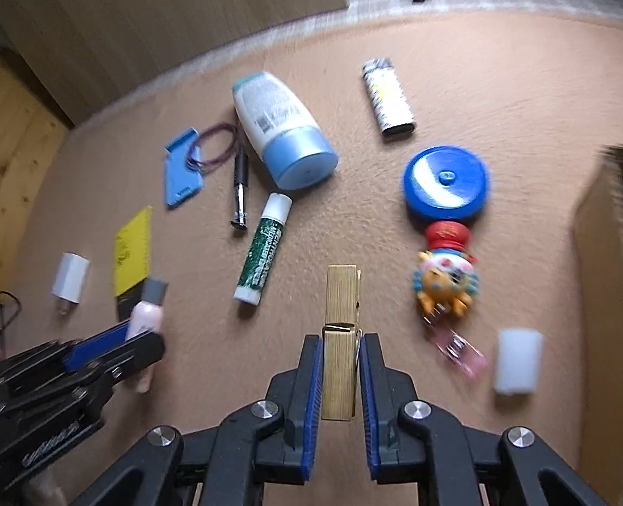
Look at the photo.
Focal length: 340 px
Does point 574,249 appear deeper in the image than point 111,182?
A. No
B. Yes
A. No
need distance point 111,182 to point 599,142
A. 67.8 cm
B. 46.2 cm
B. 46.2 cm
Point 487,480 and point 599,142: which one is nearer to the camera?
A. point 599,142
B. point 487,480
B. point 487,480
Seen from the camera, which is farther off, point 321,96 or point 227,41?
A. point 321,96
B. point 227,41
B. point 227,41
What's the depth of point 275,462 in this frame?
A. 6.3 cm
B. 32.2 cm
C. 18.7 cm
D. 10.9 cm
A. 6.3 cm
